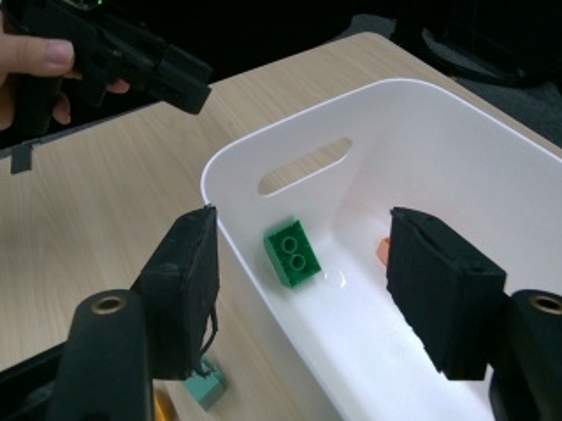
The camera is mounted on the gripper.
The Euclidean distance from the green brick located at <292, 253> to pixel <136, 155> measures 23 centimeters.
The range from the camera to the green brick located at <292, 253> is 31 centimeters.
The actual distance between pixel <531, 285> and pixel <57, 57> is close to 34 centimeters.
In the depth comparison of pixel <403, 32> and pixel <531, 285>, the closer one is pixel <531, 285>.
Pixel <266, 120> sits 47 centimeters from the camera.
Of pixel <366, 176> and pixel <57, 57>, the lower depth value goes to pixel <57, 57>.
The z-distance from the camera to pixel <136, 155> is 43 centimeters.
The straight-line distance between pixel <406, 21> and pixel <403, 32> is 4 centimeters.
